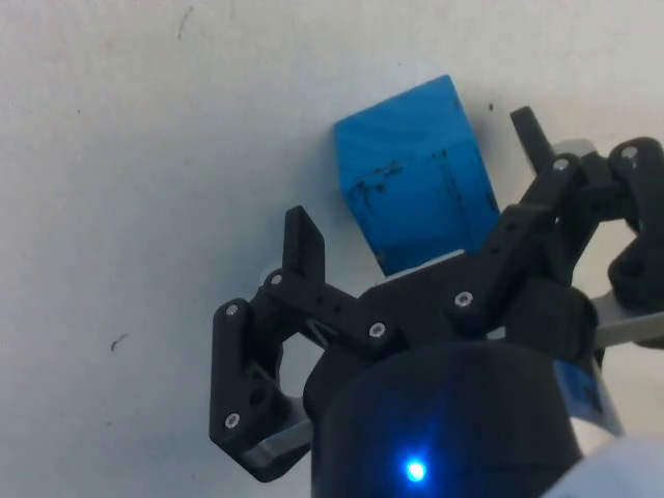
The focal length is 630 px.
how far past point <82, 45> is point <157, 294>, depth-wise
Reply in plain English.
I'd say 76 mm.

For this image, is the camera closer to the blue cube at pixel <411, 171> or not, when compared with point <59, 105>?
Yes

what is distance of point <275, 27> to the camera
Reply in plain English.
Point <275, 27> sits about 234 mm away.

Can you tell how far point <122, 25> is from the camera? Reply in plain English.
Roughly 232 mm.

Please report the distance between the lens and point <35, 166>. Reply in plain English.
Roughly 266 mm from the viewpoint.

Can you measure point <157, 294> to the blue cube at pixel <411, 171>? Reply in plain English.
Somewhere around 157 mm.

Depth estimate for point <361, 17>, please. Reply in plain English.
Roughly 233 mm from the viewpoint.

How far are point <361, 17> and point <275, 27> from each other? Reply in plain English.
Close to 32 mm.

